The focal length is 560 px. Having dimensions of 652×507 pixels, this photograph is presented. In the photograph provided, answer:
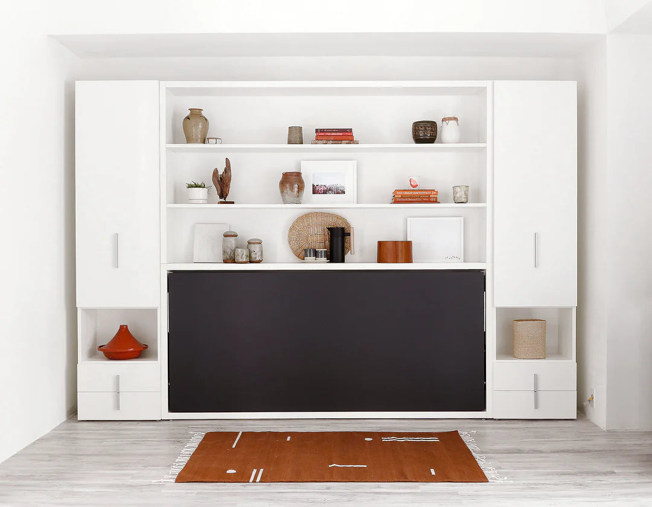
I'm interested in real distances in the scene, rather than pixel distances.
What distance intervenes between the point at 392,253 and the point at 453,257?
0.50m

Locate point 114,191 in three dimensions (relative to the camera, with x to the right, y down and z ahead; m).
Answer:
(-1.32, -0.39, 3.52)

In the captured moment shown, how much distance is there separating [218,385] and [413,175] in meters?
1.91

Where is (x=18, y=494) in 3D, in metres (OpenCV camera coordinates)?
(-1.39, 1.09, 2.54)

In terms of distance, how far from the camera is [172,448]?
3096 millimetres

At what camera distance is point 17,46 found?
10.1 ft

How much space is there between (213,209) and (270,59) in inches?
43.2

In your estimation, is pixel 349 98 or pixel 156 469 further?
pixel 349 98

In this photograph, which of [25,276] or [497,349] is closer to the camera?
[25,276]

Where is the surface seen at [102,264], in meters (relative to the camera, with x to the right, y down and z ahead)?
(-1.40, 0.07, 3.54)

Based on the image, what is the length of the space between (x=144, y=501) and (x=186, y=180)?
2144mm

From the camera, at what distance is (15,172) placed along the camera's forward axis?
10.1 ft

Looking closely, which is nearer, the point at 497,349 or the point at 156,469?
the point at 156,469

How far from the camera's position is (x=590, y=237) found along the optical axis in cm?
356

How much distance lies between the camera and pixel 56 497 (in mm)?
2521

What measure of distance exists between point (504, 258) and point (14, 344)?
2.88 meters

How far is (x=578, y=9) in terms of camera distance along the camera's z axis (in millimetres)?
3336

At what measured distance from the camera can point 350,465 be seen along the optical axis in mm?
2828

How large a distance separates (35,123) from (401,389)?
271 cm

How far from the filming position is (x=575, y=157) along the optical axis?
3.52 metres

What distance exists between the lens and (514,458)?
2938 mm
